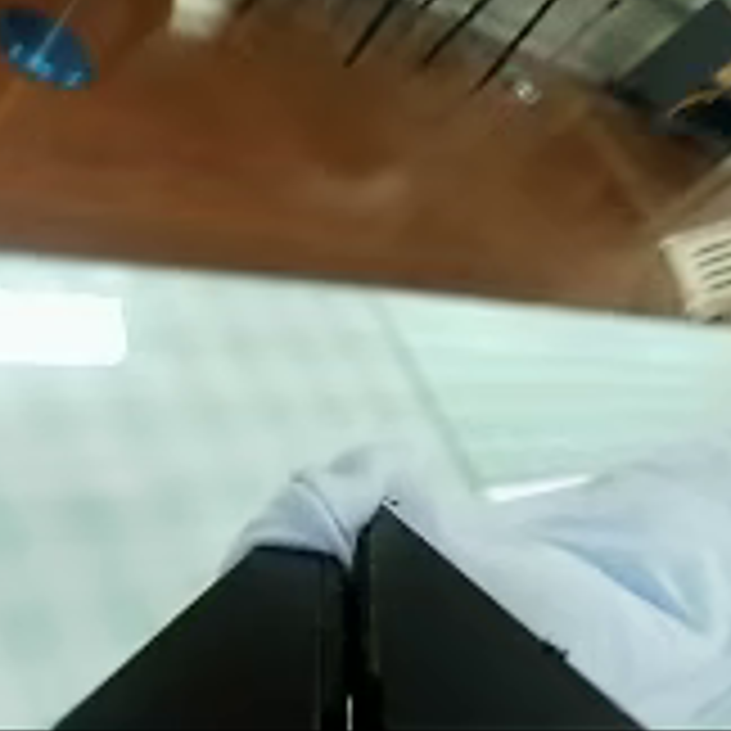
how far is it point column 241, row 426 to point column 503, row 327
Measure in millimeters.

538 millimeters

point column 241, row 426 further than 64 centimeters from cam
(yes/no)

yes

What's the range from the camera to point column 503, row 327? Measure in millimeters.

1363 millimeters

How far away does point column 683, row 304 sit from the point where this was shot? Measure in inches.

180.0 inches

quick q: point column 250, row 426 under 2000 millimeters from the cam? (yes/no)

yes

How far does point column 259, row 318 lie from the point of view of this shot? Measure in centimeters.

102.1 centimeters

